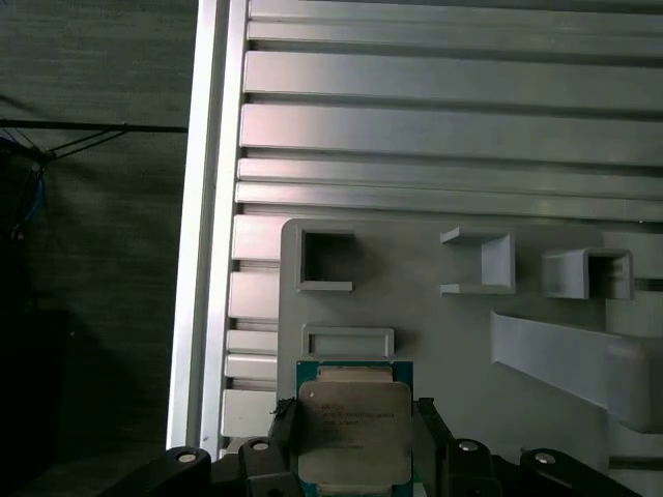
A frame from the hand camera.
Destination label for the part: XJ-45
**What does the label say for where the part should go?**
XJ-45

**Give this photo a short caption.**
Robot gripper with a processor above a grey fixture

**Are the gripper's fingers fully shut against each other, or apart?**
Apart, closed around an object

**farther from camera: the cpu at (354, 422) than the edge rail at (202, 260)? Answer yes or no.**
No.

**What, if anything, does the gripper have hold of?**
A computer processor chip

